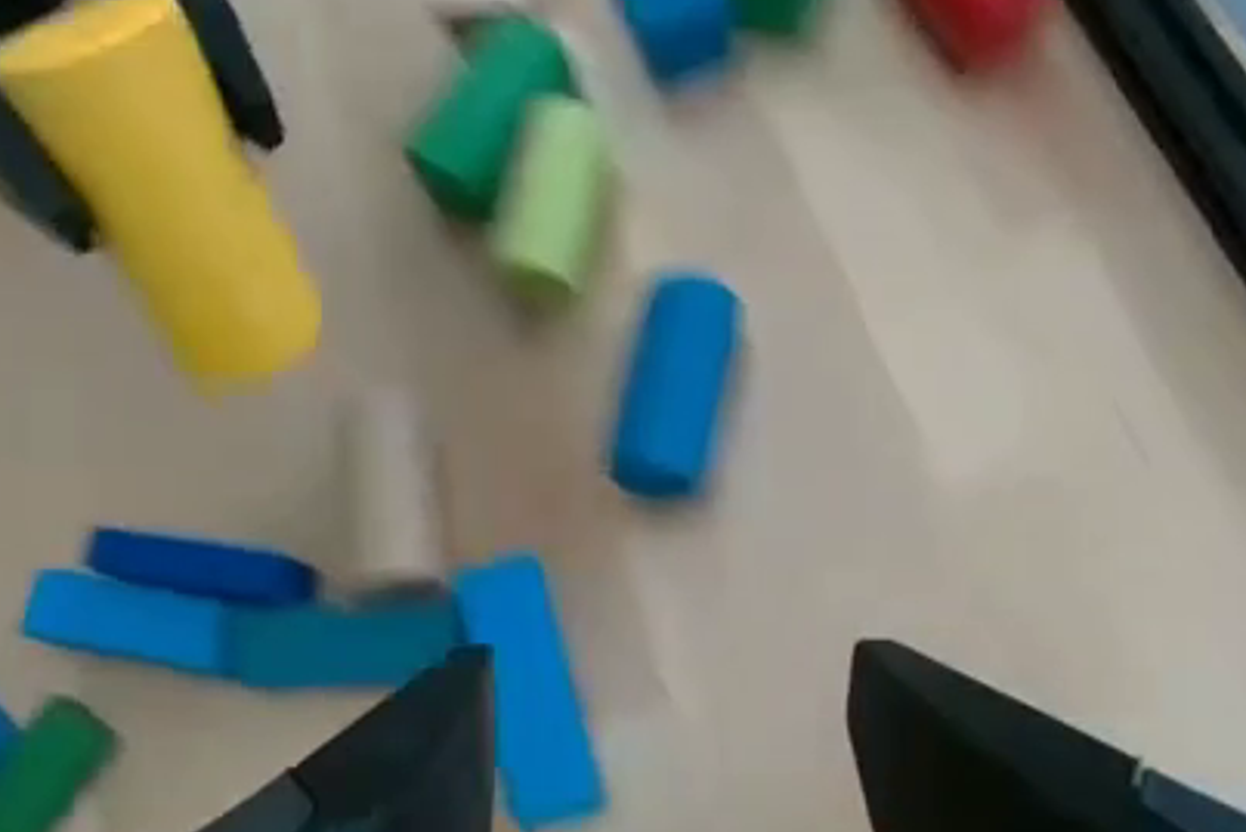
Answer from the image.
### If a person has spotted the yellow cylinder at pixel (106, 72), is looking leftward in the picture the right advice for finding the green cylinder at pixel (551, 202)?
No

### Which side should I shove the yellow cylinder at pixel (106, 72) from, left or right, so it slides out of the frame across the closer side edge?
Right

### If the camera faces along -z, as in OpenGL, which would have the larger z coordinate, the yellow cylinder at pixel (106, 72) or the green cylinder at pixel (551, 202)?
The yellow cylinder

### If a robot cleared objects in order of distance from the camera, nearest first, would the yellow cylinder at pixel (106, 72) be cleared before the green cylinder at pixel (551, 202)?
Yes

